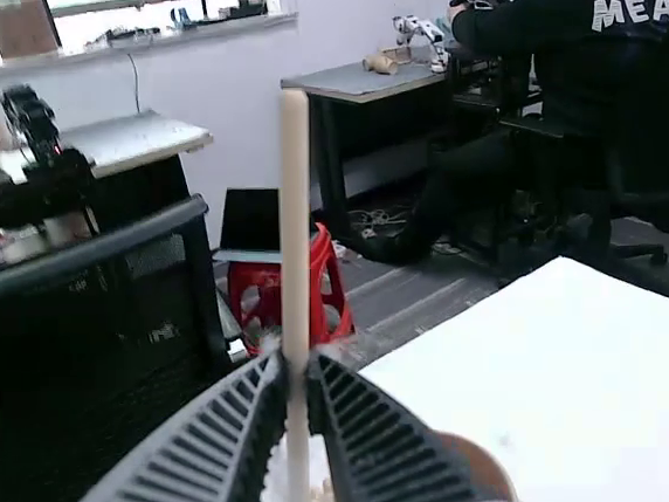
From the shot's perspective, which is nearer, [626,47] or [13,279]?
[13,279]

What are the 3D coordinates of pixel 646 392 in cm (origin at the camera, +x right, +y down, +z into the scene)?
(27.4, 12.5, 48.2)

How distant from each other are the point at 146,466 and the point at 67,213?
0.988 metres

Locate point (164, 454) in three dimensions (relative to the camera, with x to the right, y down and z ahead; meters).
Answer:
(-0.031, 0.037, 0.095)

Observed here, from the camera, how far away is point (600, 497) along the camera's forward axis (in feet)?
1.328

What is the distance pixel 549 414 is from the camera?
469 mm

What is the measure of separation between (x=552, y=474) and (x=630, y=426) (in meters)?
0.087

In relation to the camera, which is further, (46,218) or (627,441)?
(46,218)

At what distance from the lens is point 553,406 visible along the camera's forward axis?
0.476 metres

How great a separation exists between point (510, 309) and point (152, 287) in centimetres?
38.5

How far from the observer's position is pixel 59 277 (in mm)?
483

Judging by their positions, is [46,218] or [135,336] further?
[46,218]

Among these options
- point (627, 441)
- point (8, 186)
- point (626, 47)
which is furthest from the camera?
point (626, 47)

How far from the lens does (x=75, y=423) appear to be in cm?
58.7

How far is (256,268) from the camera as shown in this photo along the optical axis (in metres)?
1.109

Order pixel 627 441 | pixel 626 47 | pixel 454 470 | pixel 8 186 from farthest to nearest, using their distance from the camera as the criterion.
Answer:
pixel 626 47
pixel 8 186
pixel 627 441
pixel 454 470

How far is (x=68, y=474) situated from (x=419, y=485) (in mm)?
645

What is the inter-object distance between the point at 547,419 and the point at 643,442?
7.2 cm

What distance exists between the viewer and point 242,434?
0.328 ft

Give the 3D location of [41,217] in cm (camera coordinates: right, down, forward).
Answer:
(-52.4, -6.1, 93.2)

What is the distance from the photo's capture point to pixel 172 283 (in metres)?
0.575

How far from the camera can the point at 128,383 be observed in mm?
610

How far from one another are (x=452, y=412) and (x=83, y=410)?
1.323ft
